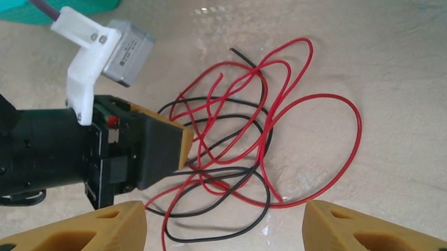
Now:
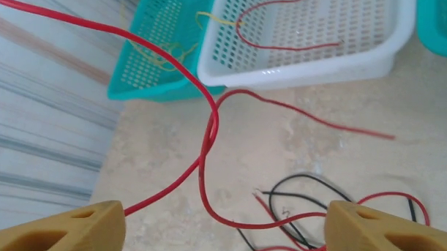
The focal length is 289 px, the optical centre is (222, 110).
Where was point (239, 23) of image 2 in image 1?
out of view
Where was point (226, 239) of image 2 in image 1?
hidden
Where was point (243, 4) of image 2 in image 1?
out of view
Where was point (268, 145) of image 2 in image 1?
[177, 68]
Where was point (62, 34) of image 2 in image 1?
out of view
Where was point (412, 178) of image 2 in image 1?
[341, 93]
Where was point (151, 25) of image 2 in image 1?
out of view
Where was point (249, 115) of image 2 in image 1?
[153, 32]
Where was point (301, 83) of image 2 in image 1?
out of view
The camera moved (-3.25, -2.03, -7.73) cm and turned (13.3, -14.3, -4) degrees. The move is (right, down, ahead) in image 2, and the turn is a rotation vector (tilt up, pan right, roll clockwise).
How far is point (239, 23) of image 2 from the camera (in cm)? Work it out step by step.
Same point in image 1: out of view, so can't triangulate
Depth ≈ 46.1 cm
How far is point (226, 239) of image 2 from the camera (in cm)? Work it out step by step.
Same point in image 1: hidden, so can't triangulate
Depth ≈ 40.1 cm
